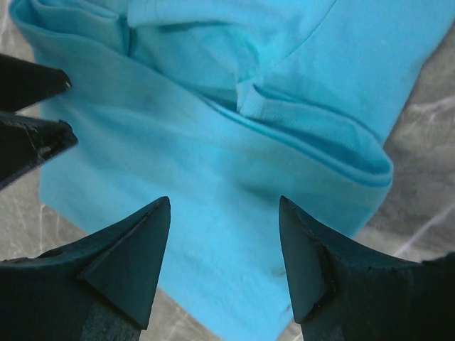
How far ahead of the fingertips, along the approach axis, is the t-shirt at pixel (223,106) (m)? 0.046 metres
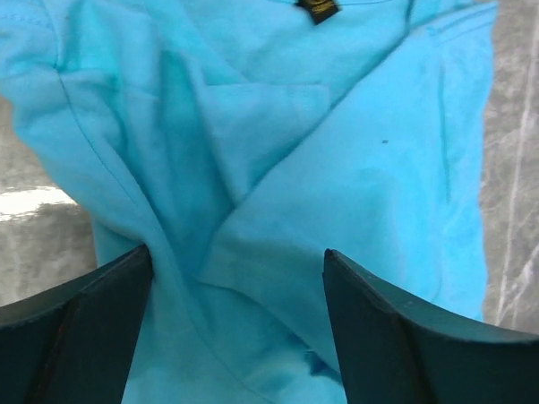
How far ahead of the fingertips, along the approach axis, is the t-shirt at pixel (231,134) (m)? 0.055 metres
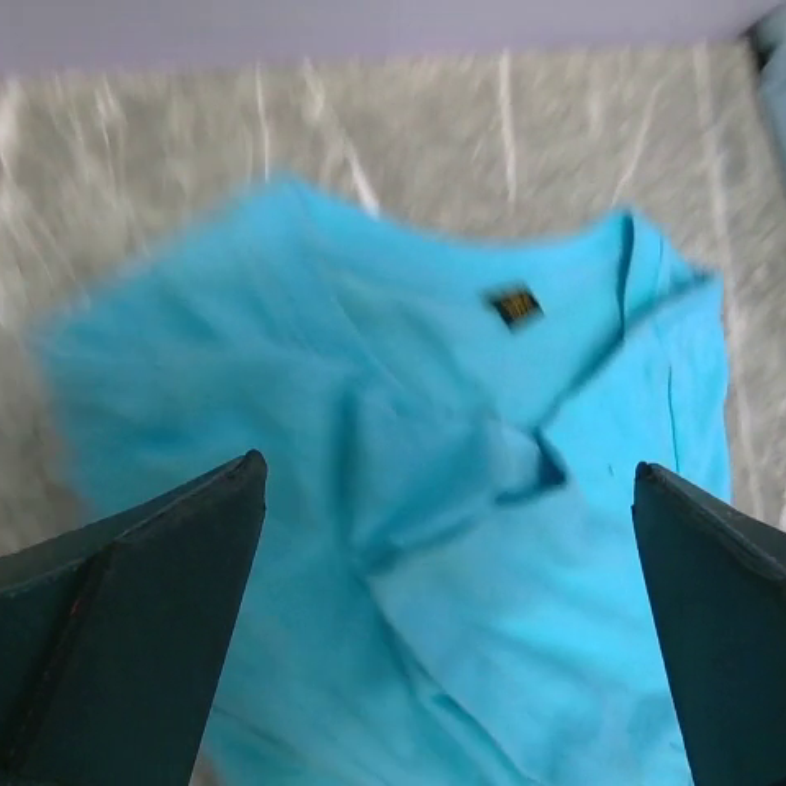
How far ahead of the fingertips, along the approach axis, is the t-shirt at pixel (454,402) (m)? 0.065 metres
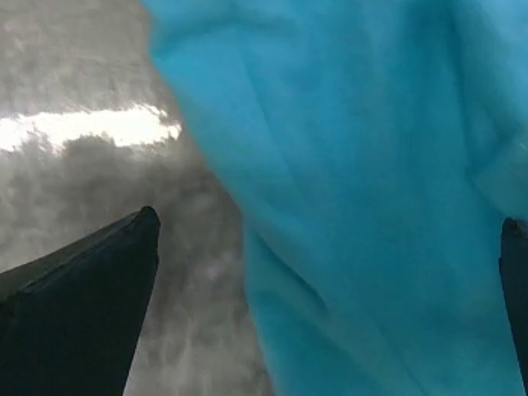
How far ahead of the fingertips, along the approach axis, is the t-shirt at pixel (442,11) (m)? 0.049 metres
